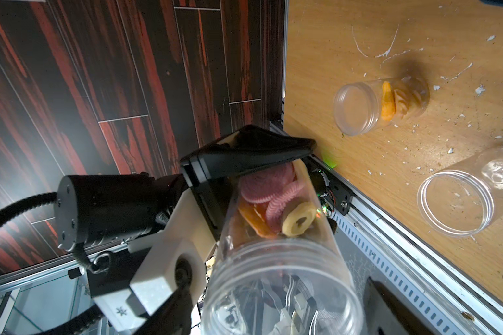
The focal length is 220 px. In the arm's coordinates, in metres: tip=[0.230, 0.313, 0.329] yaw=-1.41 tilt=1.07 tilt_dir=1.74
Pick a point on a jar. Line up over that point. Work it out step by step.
Jar: at (378, 101)
Spot straight below the gripper: (276, 295)
Offset right in the image: about -0.134 m, ignoring height (the point only appears right of the landing spot because of the viewpoint)
Offset up in the image: about 0.035 m
Image right, in the arm's axes = (cos(yaw), sin(yaw)) = (cos(-1.41), sin(-1.41)) = (0.160, -0.987)
Image up, in the arm's axes = (-sin(yaw), cos(yaw)) = (0.987, 0.160)
Move = offset right * image right + offset up * image up = -0.134 * (0.160, -0.987) + 0.035 * (0.987, 0.160) = (0.013, 0.138) m
Target = tip + move = (0.230, 0.313) + (0.013, 0.138) = (0.243, 0.451) m
Distance to move = sqrt(0.013^2 + 0.138^2) = 0.139 m
Lined up before moving (within 0.02 m)? 0.139 >= 0.02, so no
